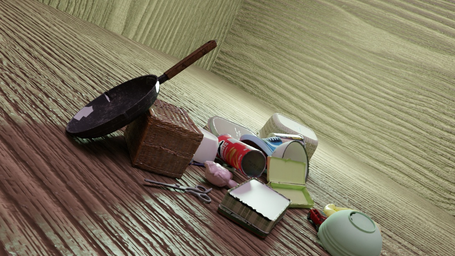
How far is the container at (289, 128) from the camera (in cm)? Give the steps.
Edges: (264, 123), (317, 147)
Real size ≈ 23.2 cm
Size in the image = √((317 − 264)² + (147 − 123)²) = 58 px
Focal length ≈ 380 px
Depth = focal length × real size ÷ size in the image = 380 × 23.2 ÷ 58 = 152.0 cm
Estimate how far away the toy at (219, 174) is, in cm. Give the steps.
Edges: (204, 163), (237, 184)
Real size ≈ 9.1 cm
Size in the image = √((237 − 204)² + (184 − 163)²) = 39 px
Depth = focal length × real size ÷ size in the image = 380 × 9.1 ÷ 39 = 88.7 cm
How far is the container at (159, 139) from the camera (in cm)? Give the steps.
Edges: (177, 106), (142, 169)
Real size ≈ 15.6 cm
Size in the image = √((177 − 142)² + (169 − 106)²) = 72 px
Depth = focal length × real size ÷ size in the image = 380 × 15.6 ÷ 72 = 82.3 cm
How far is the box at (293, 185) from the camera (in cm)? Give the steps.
Edges: (289, 159), (289, 207)
Real size ≈ 12.9 cm
Size in the image = 207 − 159 = 48 px
Depth = focal length × real size ÷ size in the image = 380 × 12.9 ÷ 48 = 102.1 cm
